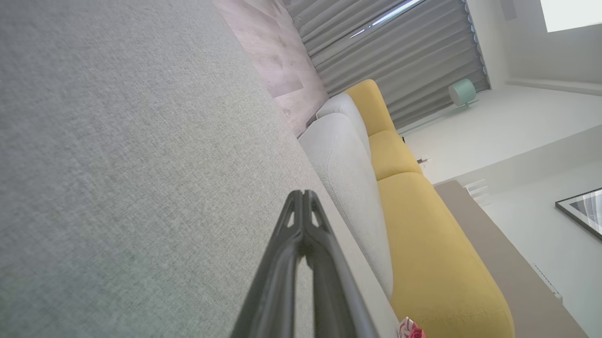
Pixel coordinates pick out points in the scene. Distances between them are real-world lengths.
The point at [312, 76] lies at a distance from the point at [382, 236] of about 250 centimeters.
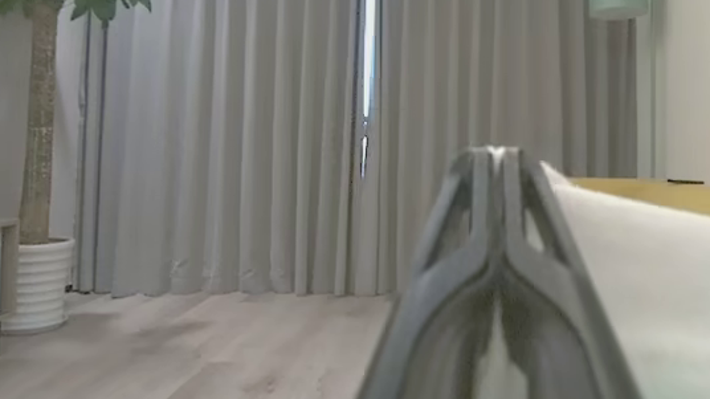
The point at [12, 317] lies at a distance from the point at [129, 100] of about 124 centimeters.
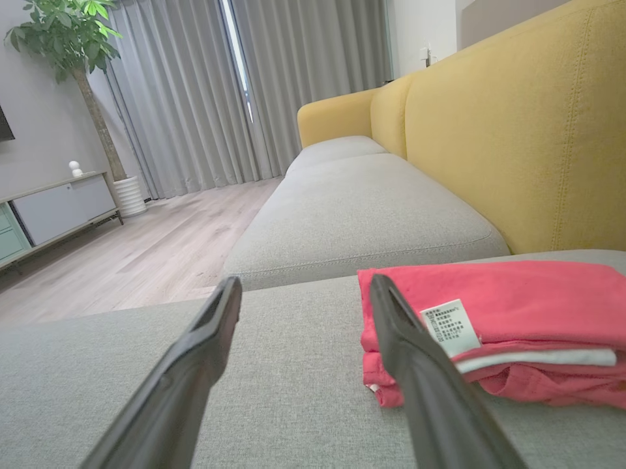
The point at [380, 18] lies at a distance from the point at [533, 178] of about 333 centimeters.
